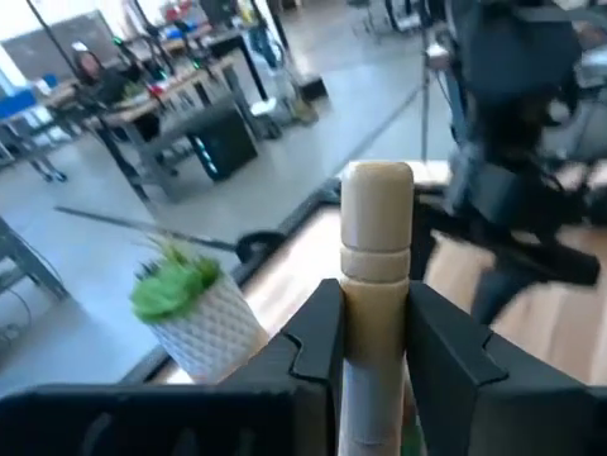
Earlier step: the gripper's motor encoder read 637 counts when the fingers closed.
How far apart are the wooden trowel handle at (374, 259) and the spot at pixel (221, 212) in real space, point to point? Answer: About 3.25 meters.
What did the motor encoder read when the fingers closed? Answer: 637 counts
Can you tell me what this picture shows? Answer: A black gripper holds a pale, wooden-looking handle upright, with a potted plant and a blurry workspace behind it.
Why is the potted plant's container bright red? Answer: It isn't red; the pot is white.
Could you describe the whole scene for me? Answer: In the foreground, black gripper fingers hold a tan, rounded-end handle. Behind it are a green plant in a textured white pot, a wooden tabletop and some dark equipment. The blurred, tilted background shows a grey floor, desks and a person sitting in what looks like a workshop or lab.
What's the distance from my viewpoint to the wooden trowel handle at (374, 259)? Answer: About 0.09 meters.
